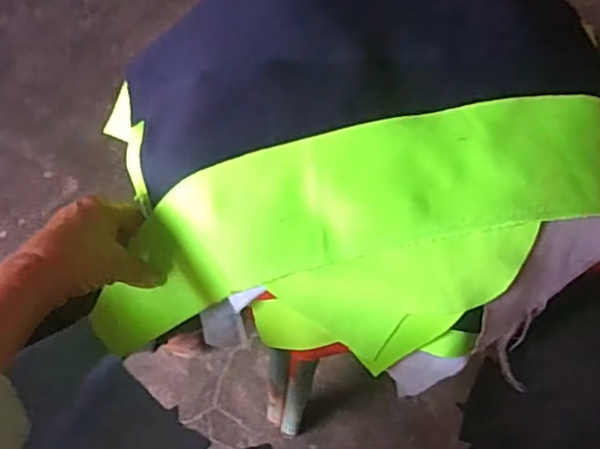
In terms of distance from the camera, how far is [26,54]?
3.180 feet

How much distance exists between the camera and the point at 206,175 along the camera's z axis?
43.1 centimetres

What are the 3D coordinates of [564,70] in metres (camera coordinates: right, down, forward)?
(0.191, -0.110, 0.457)

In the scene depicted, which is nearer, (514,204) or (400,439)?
(514,204)

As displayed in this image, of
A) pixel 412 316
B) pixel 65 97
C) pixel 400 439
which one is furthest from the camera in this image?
pixel 65 97

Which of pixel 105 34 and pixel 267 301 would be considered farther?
pixel 105 34

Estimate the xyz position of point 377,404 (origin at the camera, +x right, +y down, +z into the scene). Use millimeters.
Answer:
(102, 240, 805)

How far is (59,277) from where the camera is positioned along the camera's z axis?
1.268ft

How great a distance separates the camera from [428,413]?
802 millimetres

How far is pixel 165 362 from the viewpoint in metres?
0.810

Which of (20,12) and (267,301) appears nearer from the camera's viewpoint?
(267,301)

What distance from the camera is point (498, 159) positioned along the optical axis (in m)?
0.413

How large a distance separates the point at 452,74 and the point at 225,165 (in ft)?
0.563

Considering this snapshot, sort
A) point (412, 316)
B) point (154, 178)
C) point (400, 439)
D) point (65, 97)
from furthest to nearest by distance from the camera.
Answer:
point (65, 97), point (400, 439), point (154, 178), point (412, 316)

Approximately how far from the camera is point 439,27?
0.467m

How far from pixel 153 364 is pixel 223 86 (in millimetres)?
477

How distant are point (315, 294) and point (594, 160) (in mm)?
212

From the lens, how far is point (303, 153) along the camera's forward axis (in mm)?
423

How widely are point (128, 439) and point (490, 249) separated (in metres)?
0.269

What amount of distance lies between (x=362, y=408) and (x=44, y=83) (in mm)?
667

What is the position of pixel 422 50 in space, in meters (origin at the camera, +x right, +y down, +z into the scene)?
(0.087, -0.123, 0.450)

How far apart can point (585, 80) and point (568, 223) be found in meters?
0.114

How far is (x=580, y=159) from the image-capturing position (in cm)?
41.8
